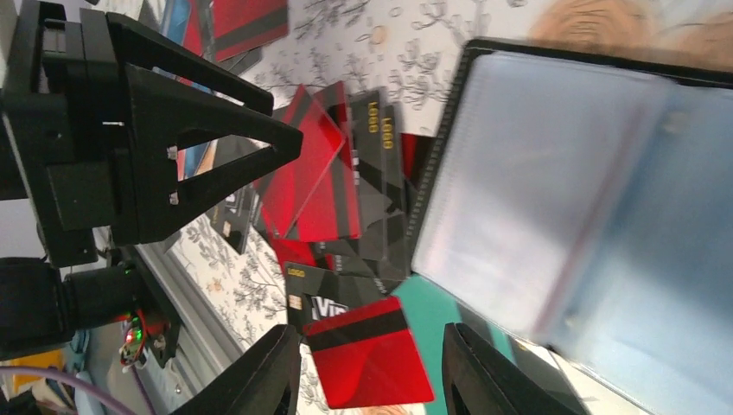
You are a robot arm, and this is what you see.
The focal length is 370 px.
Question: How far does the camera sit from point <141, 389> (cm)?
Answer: Roughly 46.5 centimetres from the viewpoint.

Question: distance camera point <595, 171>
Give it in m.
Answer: Looks like 0.117 metres.

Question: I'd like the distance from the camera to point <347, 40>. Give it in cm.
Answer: It's 20.0 centimetres away.

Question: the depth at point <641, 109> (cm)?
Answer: 10.9 centimetres.

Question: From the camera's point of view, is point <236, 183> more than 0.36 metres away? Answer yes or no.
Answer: No

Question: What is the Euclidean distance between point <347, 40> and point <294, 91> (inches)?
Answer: They're about 2.0 inches apart.

